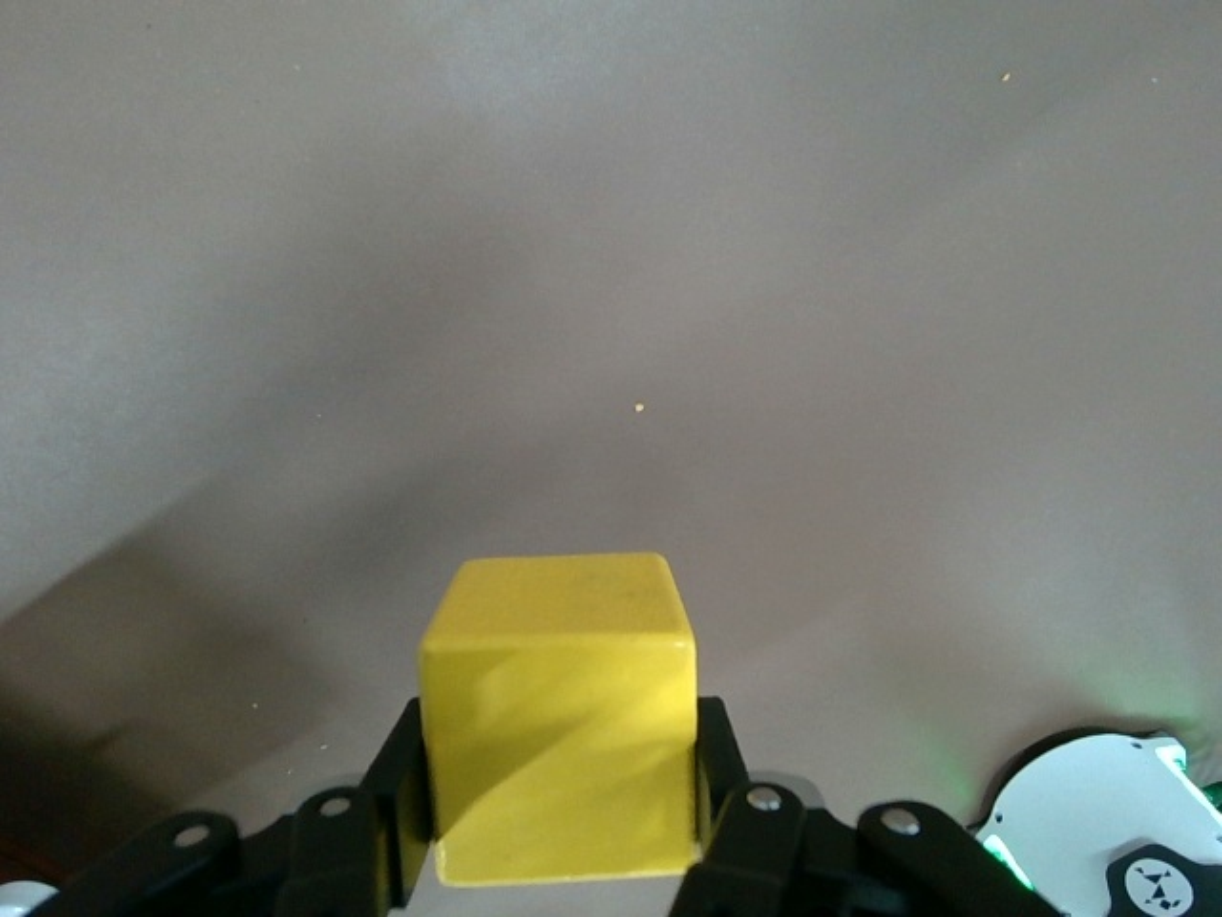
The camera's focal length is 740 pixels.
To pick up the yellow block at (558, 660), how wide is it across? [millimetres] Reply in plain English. The yellow block at (558, 660) has a width of 49 millimetres.
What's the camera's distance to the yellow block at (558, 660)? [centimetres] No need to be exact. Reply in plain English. The yellow block at (558, 660) sits 13 centimetres from the camera.
